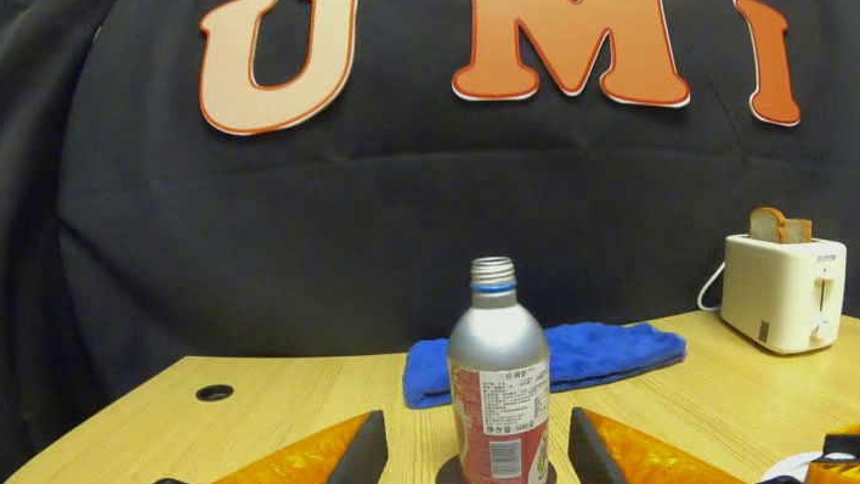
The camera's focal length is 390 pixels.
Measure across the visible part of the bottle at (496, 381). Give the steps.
Actual span ≈ 5.6 cm
Opposite edges: (451, 381), (548, 381)
Span in the image = 548 − 451 = 97 px
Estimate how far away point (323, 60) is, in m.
0.461
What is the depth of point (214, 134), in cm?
45.8
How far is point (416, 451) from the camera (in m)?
0.304
